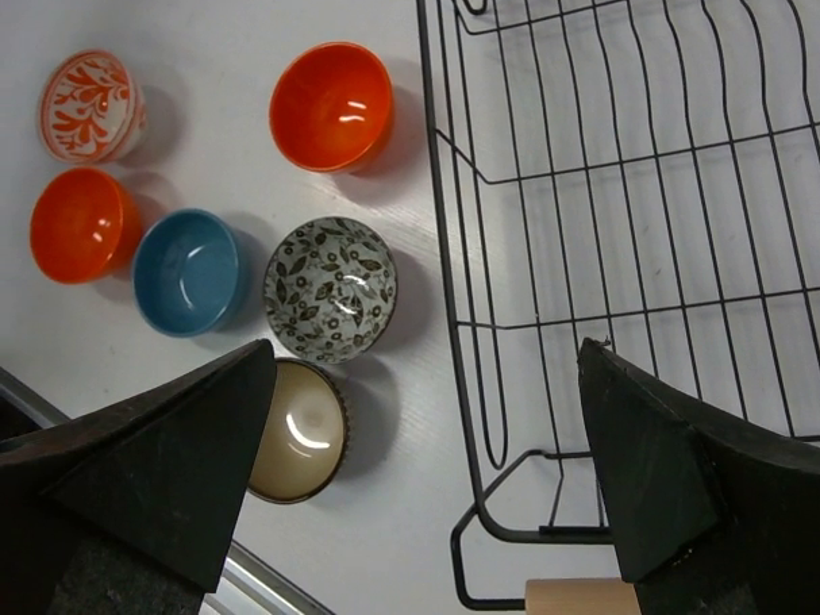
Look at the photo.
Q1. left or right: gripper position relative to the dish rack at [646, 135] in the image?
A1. left

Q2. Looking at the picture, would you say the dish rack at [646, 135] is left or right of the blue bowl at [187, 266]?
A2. right

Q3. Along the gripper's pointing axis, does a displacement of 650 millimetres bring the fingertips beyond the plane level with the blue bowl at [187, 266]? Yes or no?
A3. yes

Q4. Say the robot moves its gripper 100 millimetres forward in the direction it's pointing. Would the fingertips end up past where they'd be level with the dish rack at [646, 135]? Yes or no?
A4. no

